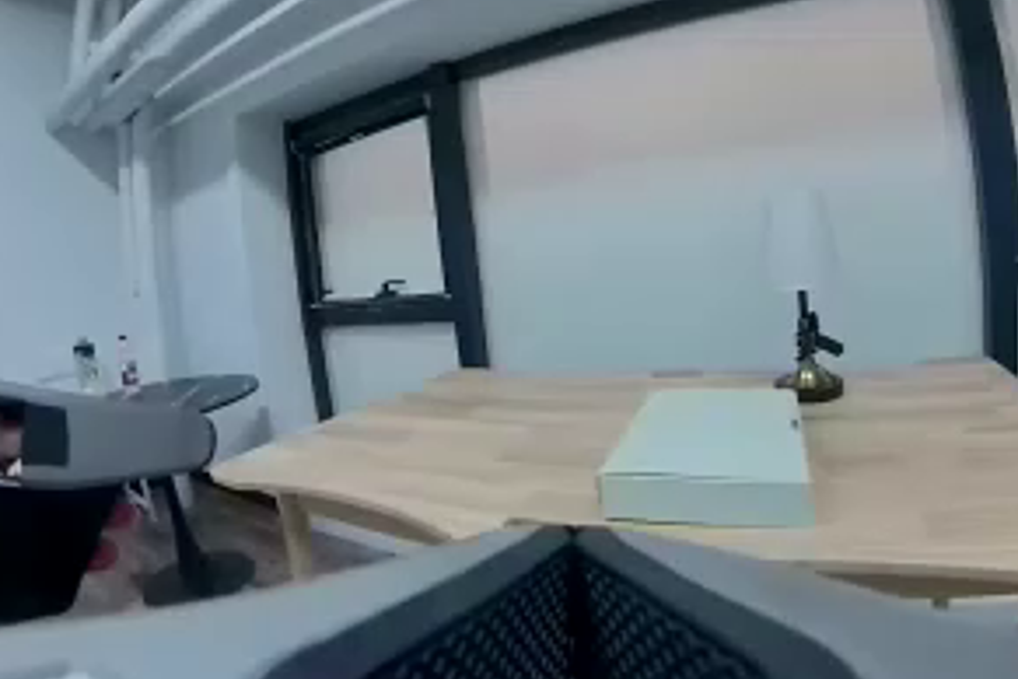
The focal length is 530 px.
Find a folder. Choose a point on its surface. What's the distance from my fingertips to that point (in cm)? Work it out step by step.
Where the fingertips would meet: at (555, 520), depth ~ 10.7 cm
Folder: at (708, 456), depth ~ 59.4 cm
Ahead = object depth - fingertip depth = 59.4 - 10.7 = 48.7 cm
Right of the fingertips ~ 14.8 cm
Down from the fingertips ~ 16.5 cm
Total distance = sqrt(ahead**2 + right**2 + down**2) = sqrt(48.7**2 + 14.8**2 + 16.5**2) = 53.5 cm
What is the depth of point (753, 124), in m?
1.444
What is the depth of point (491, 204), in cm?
182.6
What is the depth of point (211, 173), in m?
2.045
